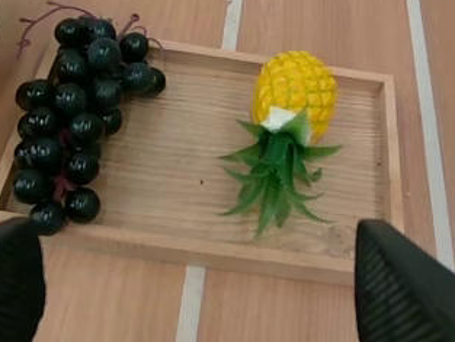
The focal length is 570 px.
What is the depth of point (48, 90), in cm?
34.8
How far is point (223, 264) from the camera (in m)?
0.347
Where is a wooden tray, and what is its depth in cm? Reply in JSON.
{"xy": [163, 187], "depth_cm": 37.3}
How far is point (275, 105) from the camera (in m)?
0.358
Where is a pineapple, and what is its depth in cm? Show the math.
Location: (295, 89)
Opposite edges: (265, 227), (300, 50)
Span in the image = sqrt((300 - 265)^2 + (227 - 50)^2) = 180 px
Actual span: about 11.9 cm
Depth = focal length * actual span / span in the image = 570 * 11.9 / 180 = 37.7 cm
